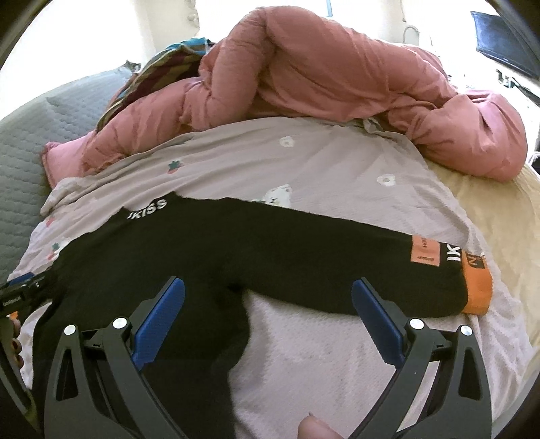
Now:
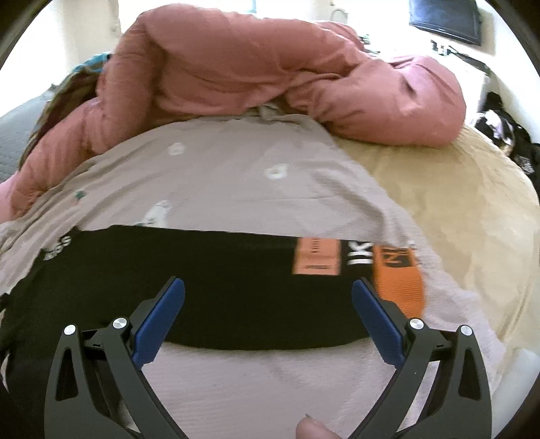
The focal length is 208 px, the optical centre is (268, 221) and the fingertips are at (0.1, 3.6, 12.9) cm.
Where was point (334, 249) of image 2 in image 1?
[437, 247]
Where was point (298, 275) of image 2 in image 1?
[412, 262]
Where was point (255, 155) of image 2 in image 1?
[365, 162]
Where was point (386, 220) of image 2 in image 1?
[469, 233]
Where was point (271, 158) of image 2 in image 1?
[380, 167]
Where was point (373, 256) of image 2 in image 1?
[461, 257]
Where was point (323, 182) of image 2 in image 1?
[424, 196]
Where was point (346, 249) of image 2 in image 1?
[445, 248]
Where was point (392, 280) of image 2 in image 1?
[473, 275]
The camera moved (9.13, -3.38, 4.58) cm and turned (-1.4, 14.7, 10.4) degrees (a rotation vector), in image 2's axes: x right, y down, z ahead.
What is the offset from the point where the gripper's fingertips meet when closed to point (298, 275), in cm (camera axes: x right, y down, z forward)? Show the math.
Same point in image 1: (412, 262)
Lens distortion: too large to triangulate
Estimated depth ≈ 18.6 cm
Right of the camera = (x − centre x) × depth ÷ focal length = (298 − 268) × 18.6 ÷ 208 = 2.7 cm
Down from the camera = (y − centre y) × depth ÷ focal length = (275 − 221) × 18.6 ÷ 208 = 4.8 cm
Offset = (right, down, depth) − fingertips = (2.7, 4.8, 18.6) − (0.1, 3.6, 12.9) = (2.6, 1.2, 5.7) cm
If I closed now, would that point be between the fingertips? no
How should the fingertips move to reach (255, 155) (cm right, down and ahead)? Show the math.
Same point in image 1: (365, 162)
Lens distortion: too large to triangulate
Estimated depth ≈ 34.4 cm
Right of the camera ≈ -2.3 cm
Down from the camera ≈ -11.3 cm
Offset = (right, down, depth) − fingertips = (-2.3, -11.3, 34.4) − (0.1, 3.6, 12.9) = (-2.4, -14.9, 21.5) cm
If I closed now, would that point be between the fingertips? no
